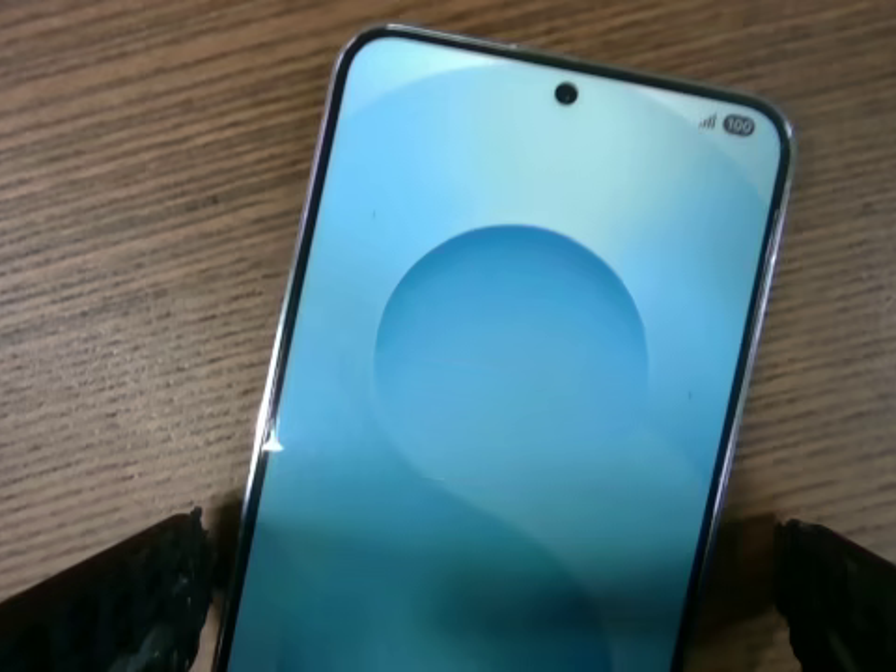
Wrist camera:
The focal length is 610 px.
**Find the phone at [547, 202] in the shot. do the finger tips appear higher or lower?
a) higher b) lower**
b) lower

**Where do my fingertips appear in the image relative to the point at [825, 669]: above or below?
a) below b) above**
b) above

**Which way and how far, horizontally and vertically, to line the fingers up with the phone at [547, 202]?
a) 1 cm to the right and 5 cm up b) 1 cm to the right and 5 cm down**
a) 1 cm to the right and 5 cm up

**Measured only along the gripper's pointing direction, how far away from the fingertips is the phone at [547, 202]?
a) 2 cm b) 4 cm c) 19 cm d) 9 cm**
a) 2 cm

